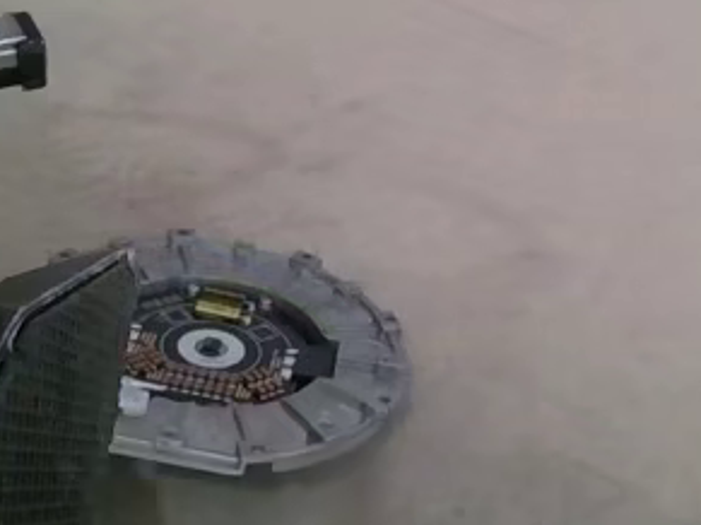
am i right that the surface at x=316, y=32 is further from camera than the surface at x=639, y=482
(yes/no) yes
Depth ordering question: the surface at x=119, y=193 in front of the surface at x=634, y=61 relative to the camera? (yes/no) yes
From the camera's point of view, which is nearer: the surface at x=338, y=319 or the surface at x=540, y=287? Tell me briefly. Going with the surface at x=338, y=319.
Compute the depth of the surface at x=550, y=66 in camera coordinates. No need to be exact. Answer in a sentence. That's 36 centimetres.
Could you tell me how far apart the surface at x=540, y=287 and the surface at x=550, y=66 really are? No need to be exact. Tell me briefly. 13 centimetres or so.
